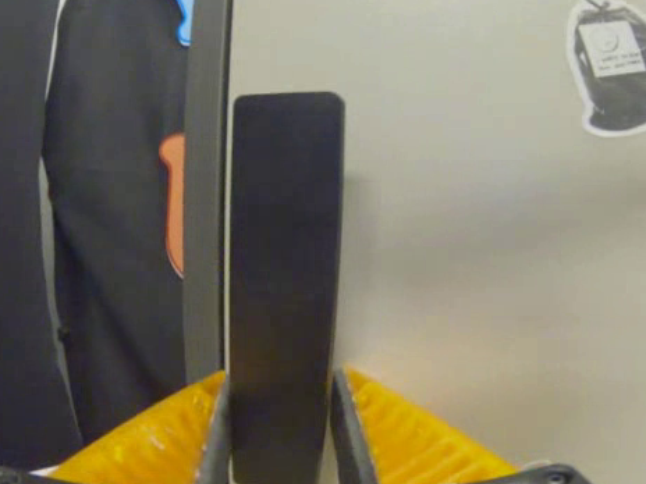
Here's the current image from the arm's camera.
Between the spot at pixel column 309, row 21 and the spot at pixel column 638, row 88, the one closer to the camera is the spot at pixel column 638, row 88.
The distance between the camera and the spot at pixel column 442, row 54 comes out to 15.4 centimetres.
Between the spot at pixel column 437, row 426 and the spot at pixel column 636, row 355, the one more in the foreground is the spot at pixel column 437, row 426.
The spot at pixel column 531, row 351 lies at roughly 15.4 centimetres from the camera.
The camera depth at the spot at pixel column 216, row 380 is 14.7 centimetres.
